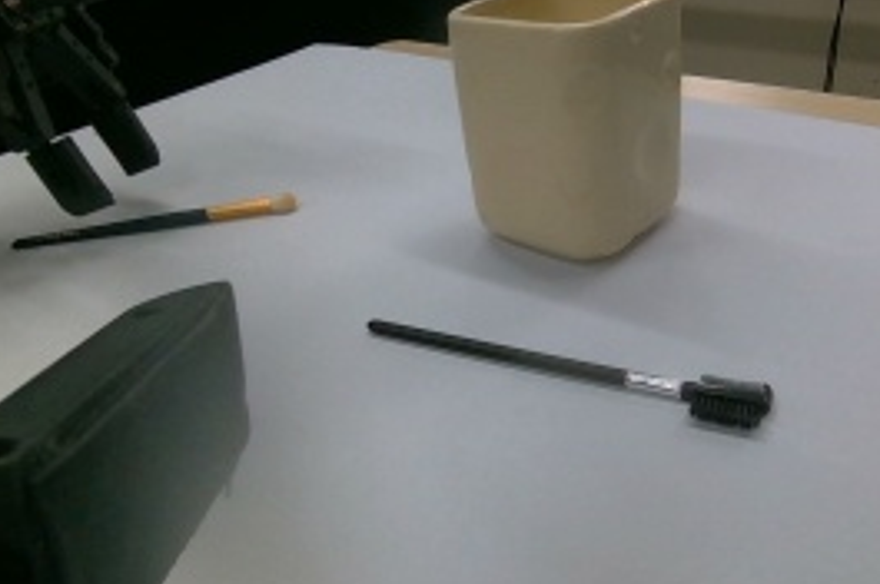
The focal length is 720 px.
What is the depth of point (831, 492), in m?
0.21
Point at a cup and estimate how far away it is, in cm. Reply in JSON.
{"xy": [572, 111], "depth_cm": 28.6}
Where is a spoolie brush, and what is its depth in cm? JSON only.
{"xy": [572, 366], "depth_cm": 26.8}
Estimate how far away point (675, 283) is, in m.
0.31
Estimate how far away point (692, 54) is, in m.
1.62
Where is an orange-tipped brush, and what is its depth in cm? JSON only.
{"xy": [157, 220], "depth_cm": 40.9}
